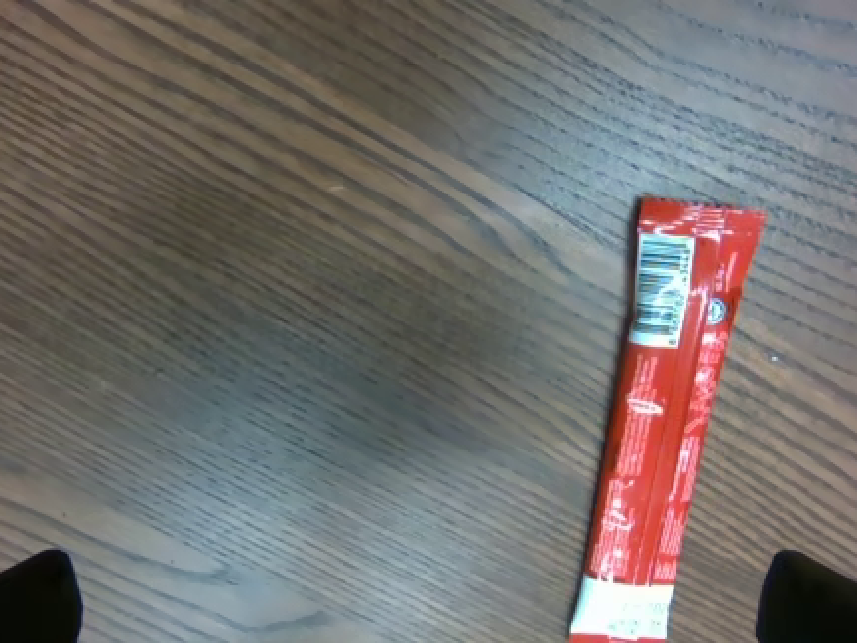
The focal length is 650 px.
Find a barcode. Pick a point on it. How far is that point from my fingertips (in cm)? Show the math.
Where the fingertips would meet: at (402, 587), depth ≈ 9.5 cm
Barcode: at (665, 257), depth ≈ 18.8 cm
Ahead = object depth − fingertip depth = 18.8 − 9.5 = 9.3 cm
Right of the fingertips ≈ 7.6 cm
Down from the fingertips ≈ -6.3 cm
Total distance = √(ahead² + right² + down²) = √(9.3² + 7.6² + (-6.3)²) = 13.6 cm
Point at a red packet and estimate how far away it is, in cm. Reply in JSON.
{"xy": [699, 239], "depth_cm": 18.6}
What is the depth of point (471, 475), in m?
0.218
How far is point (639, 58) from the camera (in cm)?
17.8
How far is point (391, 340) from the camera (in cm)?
20.5
